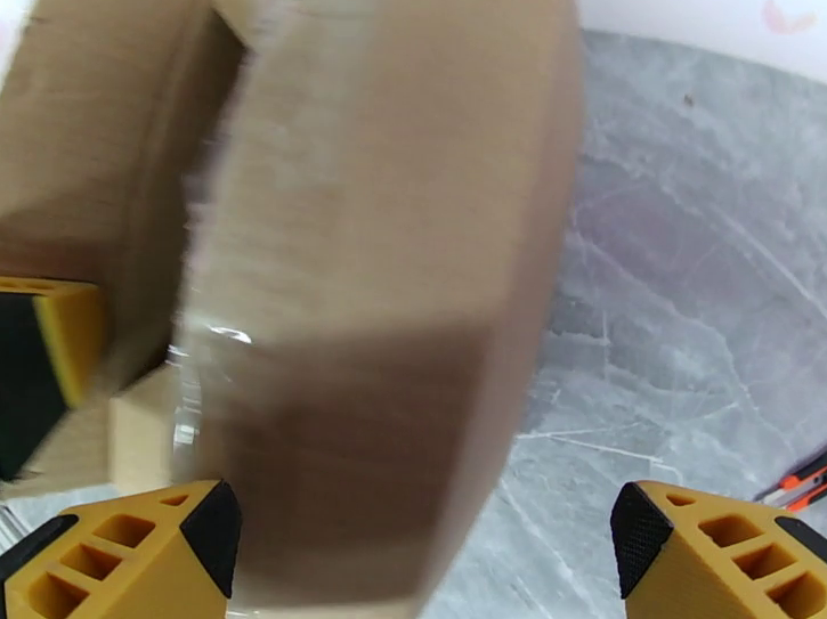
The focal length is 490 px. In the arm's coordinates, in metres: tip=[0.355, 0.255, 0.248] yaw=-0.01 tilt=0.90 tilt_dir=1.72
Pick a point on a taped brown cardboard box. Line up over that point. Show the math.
Taped brown cardboard box: pixel (364, 314)
Spot straight below the gripper: (440, 508)
Gap right in the image ≈ -0.009 m
Gap up in the image ≈ 0.038 m
Image right, in the arm's axes = (cos(yaw), sin(yaw)) = (cos(-0.01), sin(-0.01)) = (1.000, -0.010)
Image up, in the arm's axes = (-sin(yaw), cos(yaw)) = (0.010, 1.000)
Move = gap right · image right + gap up · image up = -0.009 · (1.000, -0.010) + 0.038 · (0.010, 1.000) = (-0.009, 0.038) m
New position = tip + move = (0.355, 0.255) + (-0.009, 0.038) = (0.346, 0.293) m
Distance to move = √((-0.009)² + 0.038²) = 0.039 m
Already lined up (within 0.02 m)? 0.039 ≥ 0.02, so no
